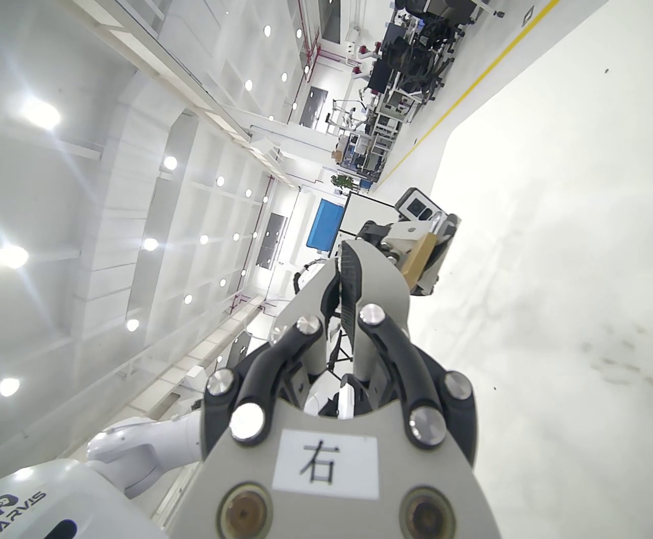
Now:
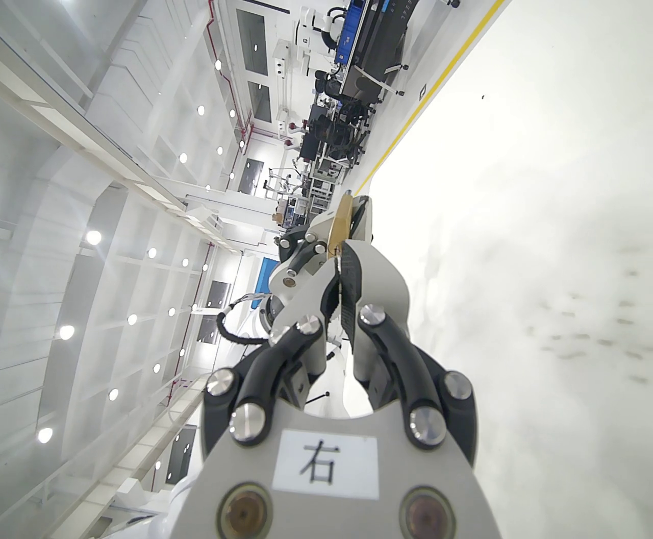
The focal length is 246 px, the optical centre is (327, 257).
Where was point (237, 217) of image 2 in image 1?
[297, 152]
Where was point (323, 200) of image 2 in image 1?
[387, 139]
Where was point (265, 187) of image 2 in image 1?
[327, 120]
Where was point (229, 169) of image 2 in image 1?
[292, 98]
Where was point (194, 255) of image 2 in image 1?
[256, 187]
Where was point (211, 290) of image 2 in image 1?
[270, 221]
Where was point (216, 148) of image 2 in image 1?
[281, 74]
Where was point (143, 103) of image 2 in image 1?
[212, 24]
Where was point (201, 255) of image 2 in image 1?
[262, 187]
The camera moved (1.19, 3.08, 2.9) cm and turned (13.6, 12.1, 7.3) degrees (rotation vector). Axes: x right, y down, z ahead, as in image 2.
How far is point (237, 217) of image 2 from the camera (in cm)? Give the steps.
Same point in image 1: (297, 152)
Lens distortion: small
Corrected for the turn = (297, 152) rotated by (-13.6, -12.1, -7.3) degrees = (236, 220)
Shift in y = 220 - 217 = 3 px, too small to triangulate
Depth ≈ 527.1 cm
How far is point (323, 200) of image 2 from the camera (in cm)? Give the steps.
Same point in image 1: (387, 139)
Lens distortion: small
Corrected for the turn = (387, 139) rotated by (-13.6, -12.1, -7.3) degrees = (321, 204)
Shift in y = 204 - 200 = 4 px, too small to triangulate
Depth ≈ 648.5 cm
